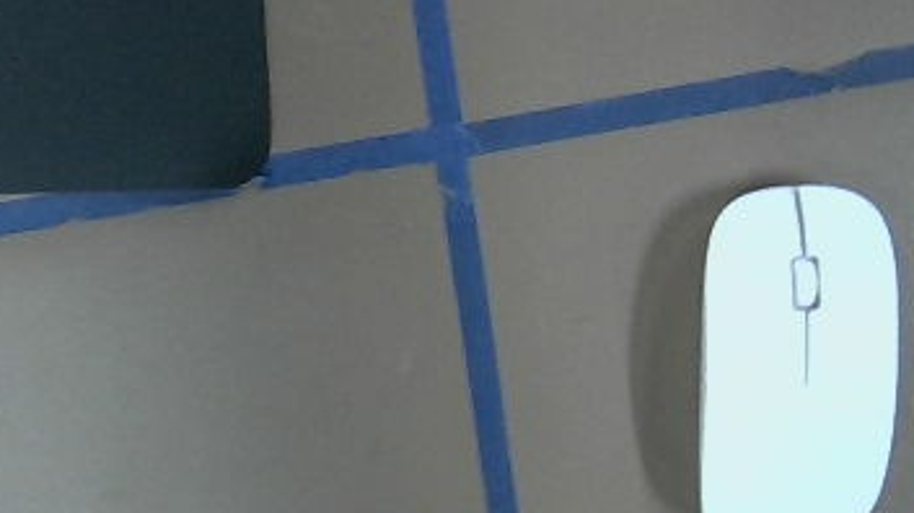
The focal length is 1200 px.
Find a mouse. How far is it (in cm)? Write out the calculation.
Position in the image: (798, 397)
Edges: (702, 366), (897, 366)
Size in the image = 897 - 702 = 195 px
Physical size ≈ 5.8 cm
Distance = focal length * physical size / size in the image = 1200 * 5.8 / 195 = 35.7 cm
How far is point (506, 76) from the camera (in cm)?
35.9
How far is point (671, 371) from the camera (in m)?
0.380
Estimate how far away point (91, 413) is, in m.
0.377
